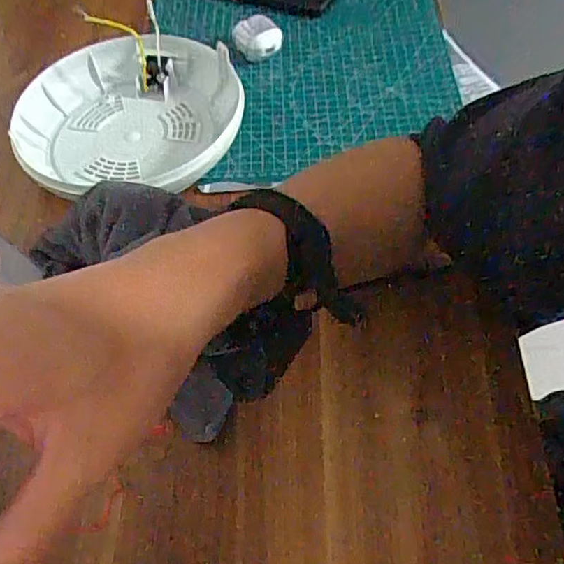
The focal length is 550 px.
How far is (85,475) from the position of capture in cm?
15.9

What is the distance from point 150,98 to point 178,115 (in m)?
0.042

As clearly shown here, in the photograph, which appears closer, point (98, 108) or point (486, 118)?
point (486, 118)

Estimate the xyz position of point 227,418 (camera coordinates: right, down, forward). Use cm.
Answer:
(-3.6, 8.7, 34.2)

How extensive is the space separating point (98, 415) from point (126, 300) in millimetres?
39

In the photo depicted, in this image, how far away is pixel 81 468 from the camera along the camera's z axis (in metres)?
0.158

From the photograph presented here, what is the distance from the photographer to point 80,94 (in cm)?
54.7

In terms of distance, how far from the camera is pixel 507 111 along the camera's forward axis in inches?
13.10

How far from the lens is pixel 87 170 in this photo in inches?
19.19

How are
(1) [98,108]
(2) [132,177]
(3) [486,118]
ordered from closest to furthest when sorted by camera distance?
(3) [486,118]
(2) [132,177]
(1) [98,108]

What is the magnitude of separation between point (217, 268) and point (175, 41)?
1.317ft

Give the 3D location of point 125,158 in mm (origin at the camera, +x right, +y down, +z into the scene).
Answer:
(-142, -110, 495)

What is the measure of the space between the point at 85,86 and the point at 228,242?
1.318 ft

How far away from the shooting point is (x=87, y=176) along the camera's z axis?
483mm

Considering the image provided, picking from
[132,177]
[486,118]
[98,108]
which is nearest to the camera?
[486,118]

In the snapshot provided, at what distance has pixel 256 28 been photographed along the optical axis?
22.65 inches

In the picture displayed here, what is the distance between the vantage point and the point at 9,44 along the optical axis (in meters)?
0.725

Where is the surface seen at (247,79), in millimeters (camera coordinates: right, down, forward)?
(-39, -195, 571)

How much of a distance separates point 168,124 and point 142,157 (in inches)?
1.80

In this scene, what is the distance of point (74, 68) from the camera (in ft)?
1.781

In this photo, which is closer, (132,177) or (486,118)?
(486,118)
